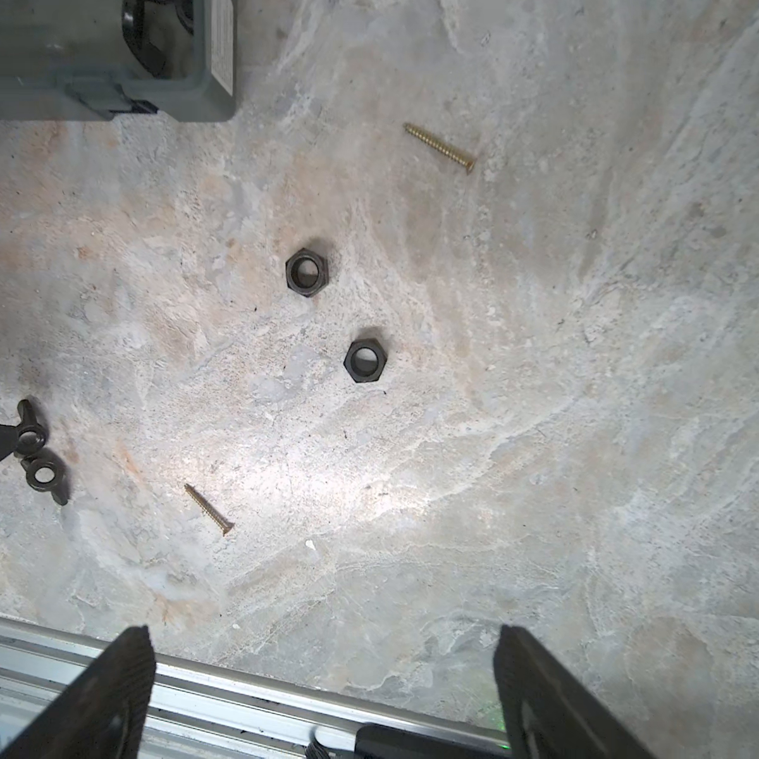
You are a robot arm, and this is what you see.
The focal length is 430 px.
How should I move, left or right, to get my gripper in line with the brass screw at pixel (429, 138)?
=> right
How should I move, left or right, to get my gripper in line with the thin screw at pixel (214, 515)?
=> left
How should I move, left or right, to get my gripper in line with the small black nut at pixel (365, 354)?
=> right
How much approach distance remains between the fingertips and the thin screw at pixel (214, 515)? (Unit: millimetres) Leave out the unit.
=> 155
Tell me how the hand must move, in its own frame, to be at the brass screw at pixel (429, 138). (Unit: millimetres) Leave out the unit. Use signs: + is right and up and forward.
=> 54, 104, 173
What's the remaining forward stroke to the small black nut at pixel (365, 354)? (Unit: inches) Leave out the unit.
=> 6.2
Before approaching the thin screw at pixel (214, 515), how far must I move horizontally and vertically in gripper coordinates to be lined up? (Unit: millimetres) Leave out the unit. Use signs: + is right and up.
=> -66, -92
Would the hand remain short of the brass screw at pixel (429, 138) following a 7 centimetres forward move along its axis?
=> yes
